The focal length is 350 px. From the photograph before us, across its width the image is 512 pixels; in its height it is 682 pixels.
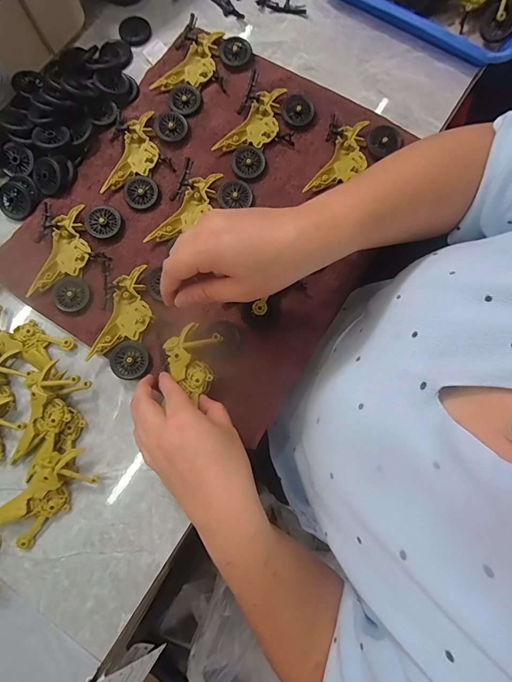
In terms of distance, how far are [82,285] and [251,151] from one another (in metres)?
0.232

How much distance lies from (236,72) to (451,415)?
0.438 metres

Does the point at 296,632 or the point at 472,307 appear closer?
the point at 472,307

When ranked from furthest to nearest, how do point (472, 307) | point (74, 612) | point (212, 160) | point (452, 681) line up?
point (212, 160) > point (74, 612) > point (472, 307) > point (452, 681)

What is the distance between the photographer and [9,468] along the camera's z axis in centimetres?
34.2

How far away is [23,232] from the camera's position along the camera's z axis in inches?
14.82

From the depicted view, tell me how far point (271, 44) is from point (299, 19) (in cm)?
4.7

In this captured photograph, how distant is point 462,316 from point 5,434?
414 mm

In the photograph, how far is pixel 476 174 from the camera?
0.289m

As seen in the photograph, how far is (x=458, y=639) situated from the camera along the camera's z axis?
0.554ft

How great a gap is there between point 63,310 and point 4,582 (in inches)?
10.08

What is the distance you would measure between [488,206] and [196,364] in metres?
0.286

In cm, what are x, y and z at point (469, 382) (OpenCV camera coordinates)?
(12.8, 2.5, 21.0)

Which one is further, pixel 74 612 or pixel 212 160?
pixel 212 160

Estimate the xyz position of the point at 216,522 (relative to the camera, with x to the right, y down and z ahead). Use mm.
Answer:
(-28, 126, 244)

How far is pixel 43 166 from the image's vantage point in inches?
14.99

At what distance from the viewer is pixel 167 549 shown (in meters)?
0.325

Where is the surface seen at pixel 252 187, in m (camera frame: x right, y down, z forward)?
(-0.004, -0.168, 0.384)

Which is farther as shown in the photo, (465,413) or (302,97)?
(302,97)

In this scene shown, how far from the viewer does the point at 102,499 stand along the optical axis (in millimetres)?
333

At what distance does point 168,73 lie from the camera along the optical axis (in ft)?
1.337

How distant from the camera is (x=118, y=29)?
434 mm

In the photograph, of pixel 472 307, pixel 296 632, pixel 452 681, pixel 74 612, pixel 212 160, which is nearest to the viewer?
pixel 452 681
